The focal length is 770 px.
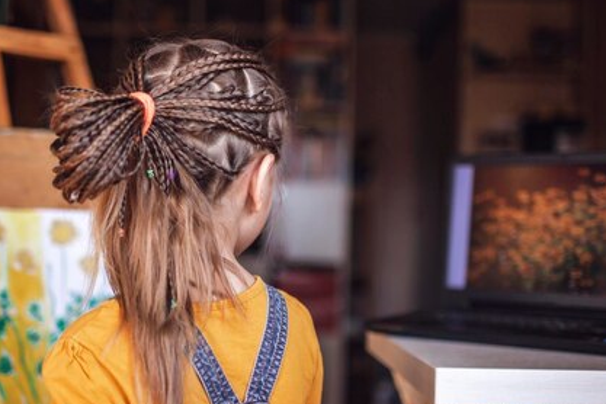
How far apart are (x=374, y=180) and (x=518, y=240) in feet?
16.0

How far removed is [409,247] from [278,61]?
2478 millimetres

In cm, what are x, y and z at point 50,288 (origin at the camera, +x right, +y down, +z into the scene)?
(-44, 15, 131)

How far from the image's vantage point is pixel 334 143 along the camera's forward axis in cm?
432

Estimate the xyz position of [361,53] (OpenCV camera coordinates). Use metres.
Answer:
(0.46, -1.19, 6.24)

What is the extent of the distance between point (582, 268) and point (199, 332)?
713 mm

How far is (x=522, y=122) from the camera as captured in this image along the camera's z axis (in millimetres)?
4563

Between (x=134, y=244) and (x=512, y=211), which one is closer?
(x=134, y=244)

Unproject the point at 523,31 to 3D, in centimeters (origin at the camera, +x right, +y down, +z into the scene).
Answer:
(127, -98, 459)

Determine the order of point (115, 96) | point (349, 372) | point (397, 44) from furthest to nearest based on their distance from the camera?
1. point (397, 44)
2. point (349, 372)
3. point (115, 96)

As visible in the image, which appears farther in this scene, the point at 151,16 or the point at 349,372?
the point at 349,372

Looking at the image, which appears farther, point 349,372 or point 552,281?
point 349,372

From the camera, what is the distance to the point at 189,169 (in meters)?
0.83

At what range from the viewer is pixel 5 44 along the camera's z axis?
1.40 metres

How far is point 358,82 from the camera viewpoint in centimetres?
622

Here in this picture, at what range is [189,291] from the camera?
2.77 ft

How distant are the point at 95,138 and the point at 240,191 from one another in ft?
0.62

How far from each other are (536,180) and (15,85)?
2.15 meters

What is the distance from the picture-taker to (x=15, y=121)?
2779 mm

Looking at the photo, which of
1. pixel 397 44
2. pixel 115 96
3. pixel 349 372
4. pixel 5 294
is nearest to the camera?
pixel 115 96

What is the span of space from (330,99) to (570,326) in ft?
10.5

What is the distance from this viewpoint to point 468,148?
4.60 meters

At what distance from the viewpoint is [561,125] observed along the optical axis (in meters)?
4.39
